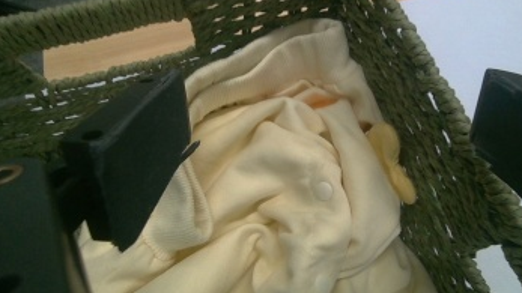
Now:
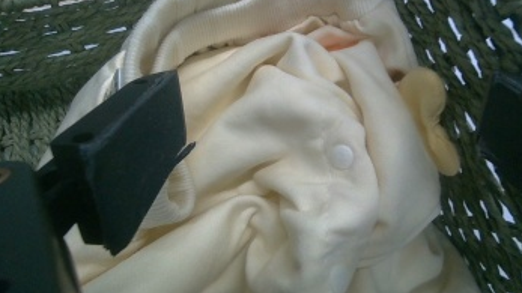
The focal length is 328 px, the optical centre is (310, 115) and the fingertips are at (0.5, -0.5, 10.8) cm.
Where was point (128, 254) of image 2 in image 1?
[161, 271]
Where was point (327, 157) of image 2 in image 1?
[312, 191]
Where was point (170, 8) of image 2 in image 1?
[196, 84]
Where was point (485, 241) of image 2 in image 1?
[440, 255]
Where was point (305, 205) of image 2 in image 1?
[297, 229]
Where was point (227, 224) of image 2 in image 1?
[238, 246]
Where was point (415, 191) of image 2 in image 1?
[380, 216]
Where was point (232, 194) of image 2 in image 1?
[241, 223]
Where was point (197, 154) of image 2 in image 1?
[215, 191]
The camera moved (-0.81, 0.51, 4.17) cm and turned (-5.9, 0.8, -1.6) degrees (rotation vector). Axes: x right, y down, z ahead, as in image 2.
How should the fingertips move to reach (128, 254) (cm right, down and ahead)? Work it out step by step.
Match in image 1: (161, 271)
Lens distortion: small
With the camera's turn undone = (161, 271) rotated by (5.9, -0.8, 1.6) degrees = (158, 228)
Parallax in x = 158 - 128 = 30 px
Pixels from centre = 158 - 310 = -152 px
Depth = (focal length · move right - pixels from centre · move ahead) / parallax = (328 · (-0.81) - (-152) · 4.17) / 30 = (-265.68 - (-633.84)) / 30 = 368.16 / 30 = 12.3 cm
Right of the camera = (x - centre x) · depth / focal length = (128 - 310) · 12.3 / 328 = -6.8 cm
Down from the camera = (y - centre y) · depth / focal length = (254 - 115) · 12.3 / 328 = 5.2 cm
From the fingertips = (right, down, depth) - fingertips = (-6.8, 5.2, 12.3) - (0.5, -0.5, 10.8) = (-7.3, 5.7, 1.5) cm
Would the fingertips close on that exact spot? no
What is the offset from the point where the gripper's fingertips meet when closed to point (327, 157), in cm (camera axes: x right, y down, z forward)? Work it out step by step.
Match in image 1: (312, 191)
Lens distortion: small
With the camera's turn undone = (312, 191) rotated by (5.9, -0.8, 1.6) degrees = (306, 156)
Parallax in x = 306 - 327 = -21 px
Pixels from centre = 306 - 310 = -4 px
Depth = (focal length · move right - pixels from centre · move ahead) / parallax = (328 · (-0.81) - (-4) · 4.17) / (-21) = (-265.68 - (-16.68)) / (-21) = -249 / (-21) = 11.9 cm
Right of the camera = (x - centre x) · depth / focal length = (327 - 310) · 11.9 / 328 = 0.6 cm
Down from the camera = (y - centre y) · depth / focal length = (157 - 115) · 11.9 / 328 = 1.5 cm
From the fingertips = (right, down, depth) - fingertips = (0.6, 1.5, 11.9) - (0.5, -0.5, 10.8) = (0.1, 2.0, 1.1) cm
Would the fingertips close on that exact spot? no
